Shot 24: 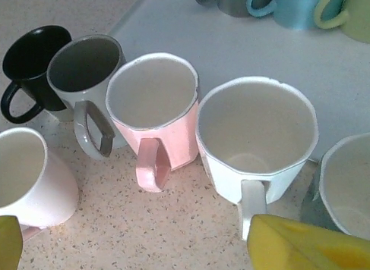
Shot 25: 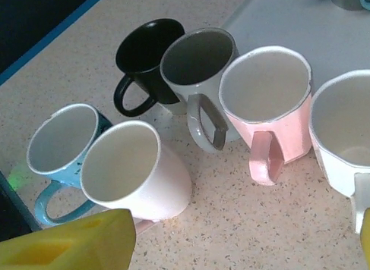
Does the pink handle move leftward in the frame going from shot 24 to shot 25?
no
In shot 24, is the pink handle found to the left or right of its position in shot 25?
left
